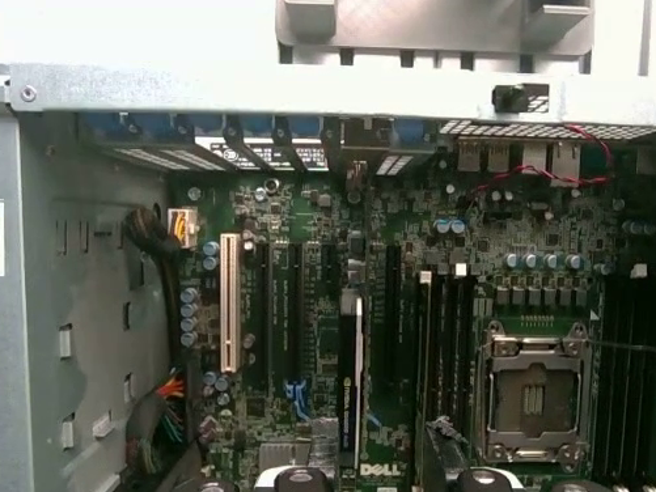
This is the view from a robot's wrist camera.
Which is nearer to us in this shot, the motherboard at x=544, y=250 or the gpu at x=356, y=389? The gpu.
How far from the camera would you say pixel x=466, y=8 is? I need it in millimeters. 337 millimeters.
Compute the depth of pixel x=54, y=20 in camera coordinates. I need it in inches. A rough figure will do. 14 inches.
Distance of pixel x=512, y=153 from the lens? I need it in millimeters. 310 millimeters.
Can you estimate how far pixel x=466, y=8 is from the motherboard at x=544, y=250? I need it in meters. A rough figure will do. 0.17 meters.
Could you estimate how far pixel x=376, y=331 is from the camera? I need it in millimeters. 328 millimeters.
